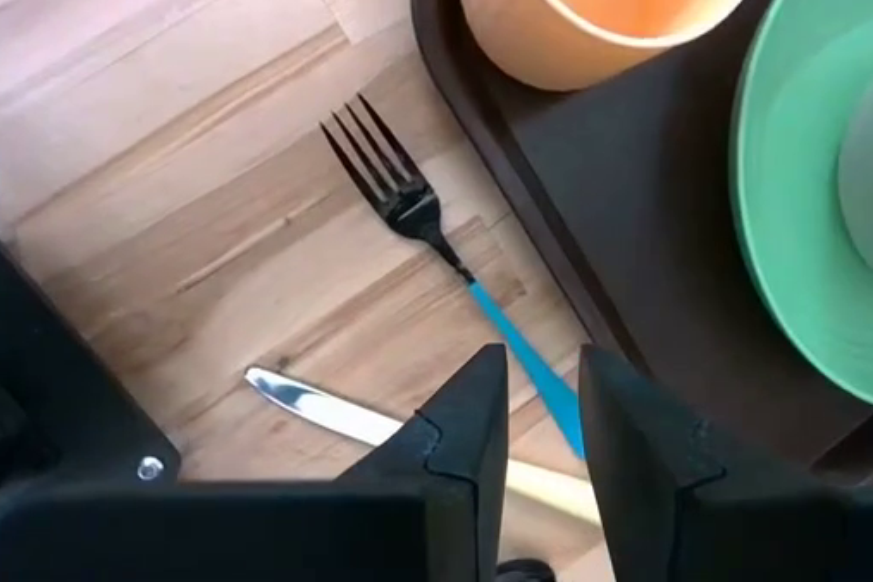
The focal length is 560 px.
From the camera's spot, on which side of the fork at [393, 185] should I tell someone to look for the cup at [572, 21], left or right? Right.
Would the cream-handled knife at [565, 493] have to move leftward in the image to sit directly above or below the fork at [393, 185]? Yes.
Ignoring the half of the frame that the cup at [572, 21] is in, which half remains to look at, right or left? Left.
